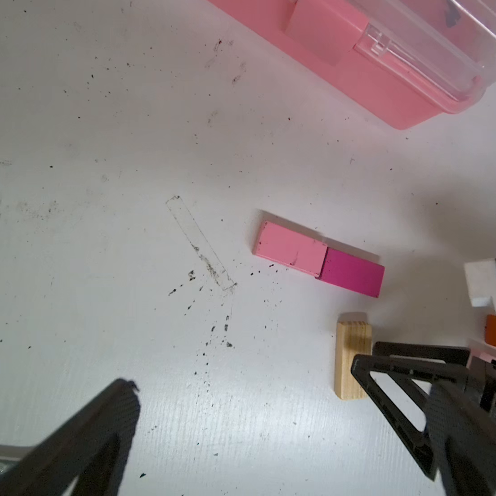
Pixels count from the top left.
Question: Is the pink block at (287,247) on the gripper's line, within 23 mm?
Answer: nope

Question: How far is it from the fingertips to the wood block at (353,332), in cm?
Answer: It measures 18.7 cm.

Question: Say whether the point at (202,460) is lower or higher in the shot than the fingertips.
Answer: In the shot, the point at (202,460) appears lower than the fingertips.

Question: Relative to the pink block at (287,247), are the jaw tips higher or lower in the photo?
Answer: In the photo, the jaw tips appear lower than the pink block at (287,247).

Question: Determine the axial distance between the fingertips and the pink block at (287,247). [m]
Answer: About 0.156 m, forward only.

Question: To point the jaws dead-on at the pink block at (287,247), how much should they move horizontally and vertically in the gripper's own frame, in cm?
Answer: Move the gripper 0.2 cm right and 4.2 cm down.

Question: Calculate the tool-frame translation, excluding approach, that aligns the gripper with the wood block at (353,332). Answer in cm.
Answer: Move 6.1 cm right and 11.2 cm down.

